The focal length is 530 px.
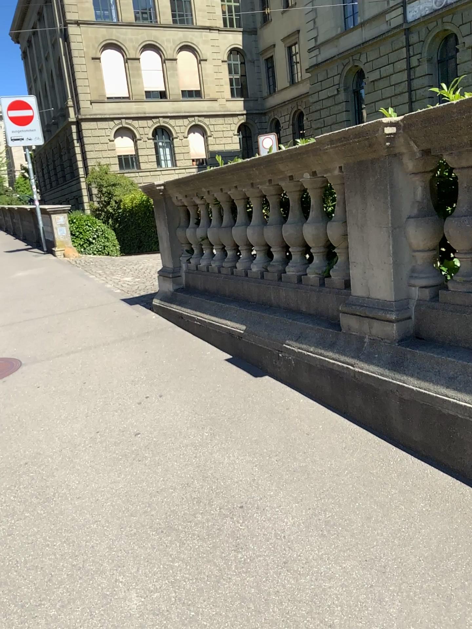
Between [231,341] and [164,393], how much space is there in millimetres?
836

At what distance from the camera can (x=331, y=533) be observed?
2.02 metres

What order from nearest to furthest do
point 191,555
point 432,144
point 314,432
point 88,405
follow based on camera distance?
point 191,555 → point 432,144 → point 314,432 → point 88,405

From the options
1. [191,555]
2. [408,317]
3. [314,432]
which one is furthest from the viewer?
[314,432]

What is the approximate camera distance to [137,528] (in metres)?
2.18

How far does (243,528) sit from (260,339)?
1702 millimetres

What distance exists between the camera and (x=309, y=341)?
3174mm

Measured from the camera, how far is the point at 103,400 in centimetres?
344

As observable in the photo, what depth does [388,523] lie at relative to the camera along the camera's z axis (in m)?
2.04

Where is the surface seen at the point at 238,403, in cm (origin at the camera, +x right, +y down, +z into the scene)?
(1, 56, 324)

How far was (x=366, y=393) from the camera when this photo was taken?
2.74 meters

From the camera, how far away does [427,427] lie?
2379mm

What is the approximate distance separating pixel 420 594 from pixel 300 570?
0.40 meters

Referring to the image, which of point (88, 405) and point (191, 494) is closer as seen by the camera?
point (191, 494)

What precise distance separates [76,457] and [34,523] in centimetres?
51

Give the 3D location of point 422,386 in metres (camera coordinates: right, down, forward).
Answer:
(0.84, 0.33, 2.37)

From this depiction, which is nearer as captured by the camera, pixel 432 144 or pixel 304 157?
pixel 432 144

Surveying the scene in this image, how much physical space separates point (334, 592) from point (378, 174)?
1.86m

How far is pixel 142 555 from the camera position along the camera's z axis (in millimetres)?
2016

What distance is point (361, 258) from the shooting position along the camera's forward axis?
2783 mm

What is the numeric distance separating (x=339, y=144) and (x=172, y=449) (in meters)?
1.80

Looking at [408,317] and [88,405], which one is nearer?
[408,317]

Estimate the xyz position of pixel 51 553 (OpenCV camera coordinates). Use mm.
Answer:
(-738, 957, 2100)
